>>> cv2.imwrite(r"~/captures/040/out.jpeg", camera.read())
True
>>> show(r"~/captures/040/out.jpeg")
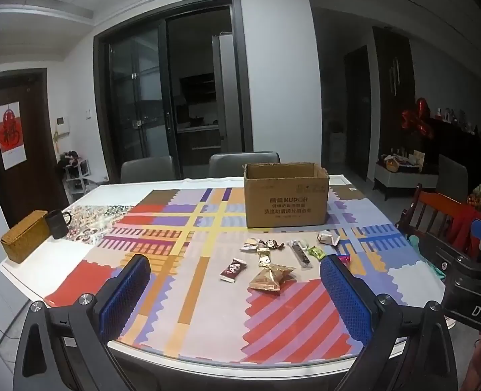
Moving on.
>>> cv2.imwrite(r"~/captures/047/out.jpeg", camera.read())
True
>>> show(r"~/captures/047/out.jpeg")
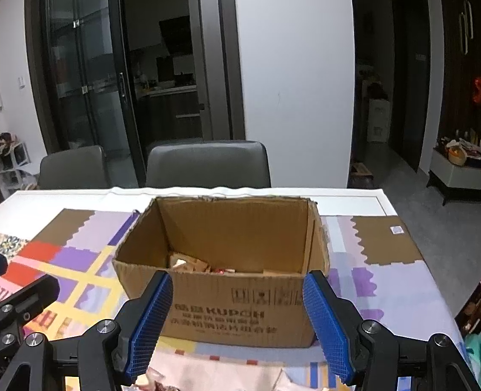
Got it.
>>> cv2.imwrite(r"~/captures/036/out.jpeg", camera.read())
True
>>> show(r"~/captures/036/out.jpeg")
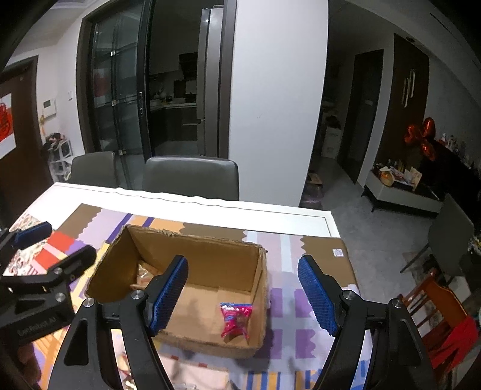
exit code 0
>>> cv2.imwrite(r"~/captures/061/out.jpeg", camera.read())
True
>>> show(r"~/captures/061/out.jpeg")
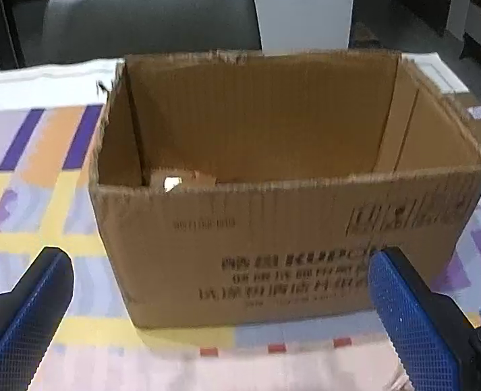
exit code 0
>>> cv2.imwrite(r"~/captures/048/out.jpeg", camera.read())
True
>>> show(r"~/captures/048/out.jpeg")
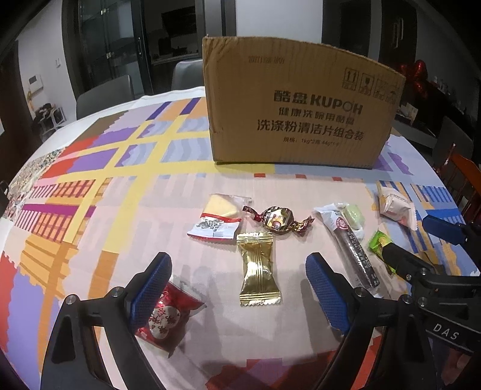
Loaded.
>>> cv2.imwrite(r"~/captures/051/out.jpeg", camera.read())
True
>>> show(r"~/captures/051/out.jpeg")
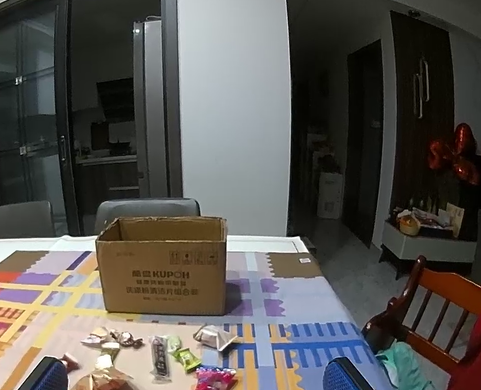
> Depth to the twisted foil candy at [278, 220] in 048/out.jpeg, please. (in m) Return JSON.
{"result_m": 0.155}
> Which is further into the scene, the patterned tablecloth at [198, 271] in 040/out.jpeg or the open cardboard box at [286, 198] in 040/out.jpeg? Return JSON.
{"result": "open cardboard box"}
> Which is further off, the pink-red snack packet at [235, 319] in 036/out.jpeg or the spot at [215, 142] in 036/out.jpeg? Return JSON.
{"result": "spot at [215, 142] in 036/out.jpeg"}
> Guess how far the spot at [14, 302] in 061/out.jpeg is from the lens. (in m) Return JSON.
{"result_m": 0.082}
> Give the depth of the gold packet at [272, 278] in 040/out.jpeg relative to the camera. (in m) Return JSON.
{"result_m": 0.367}
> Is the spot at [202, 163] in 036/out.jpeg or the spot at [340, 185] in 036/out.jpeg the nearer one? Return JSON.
{"result": "spot at [202, 163] in 036/out.jpeg"}
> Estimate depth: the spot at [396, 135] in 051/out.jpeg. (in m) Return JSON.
{"result_m": 2.460}
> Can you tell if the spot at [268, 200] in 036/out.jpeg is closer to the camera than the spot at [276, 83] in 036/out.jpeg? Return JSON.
{"result": false}
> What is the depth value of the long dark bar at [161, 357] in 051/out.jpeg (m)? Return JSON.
{"result_m": 0.400}
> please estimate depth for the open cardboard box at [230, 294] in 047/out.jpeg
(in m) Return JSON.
{"result_m": 0.251}
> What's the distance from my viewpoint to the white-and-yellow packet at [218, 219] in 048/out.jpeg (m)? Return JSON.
{"result_m": 0.162}
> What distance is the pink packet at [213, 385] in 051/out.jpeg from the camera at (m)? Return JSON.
{"result_m": 0.346}
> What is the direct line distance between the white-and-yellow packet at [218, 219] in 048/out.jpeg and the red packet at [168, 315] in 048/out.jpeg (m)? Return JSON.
{"result_m": 0.091}
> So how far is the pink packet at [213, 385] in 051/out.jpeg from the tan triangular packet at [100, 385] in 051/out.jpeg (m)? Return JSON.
{"result_m": 0.151}
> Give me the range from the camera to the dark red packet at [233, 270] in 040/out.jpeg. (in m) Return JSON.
{"result_m": 0.417}
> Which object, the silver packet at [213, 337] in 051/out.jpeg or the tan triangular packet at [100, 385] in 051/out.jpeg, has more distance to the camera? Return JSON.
{"result": "silver packet"}
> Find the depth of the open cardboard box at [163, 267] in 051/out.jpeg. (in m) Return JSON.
{"result_m": 0.513}
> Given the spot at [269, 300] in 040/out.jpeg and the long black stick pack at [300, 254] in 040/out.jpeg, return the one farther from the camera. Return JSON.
{"result": "long black stick pack at [300, 254] in 040/out.jpeg"}
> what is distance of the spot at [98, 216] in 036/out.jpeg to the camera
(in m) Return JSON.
{"result_m": 0.501}
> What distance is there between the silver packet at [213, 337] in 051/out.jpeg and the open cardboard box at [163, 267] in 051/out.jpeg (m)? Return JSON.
{"result_m": 0.151}
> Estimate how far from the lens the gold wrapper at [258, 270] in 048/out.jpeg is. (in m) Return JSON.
{"result_m": 0.135}
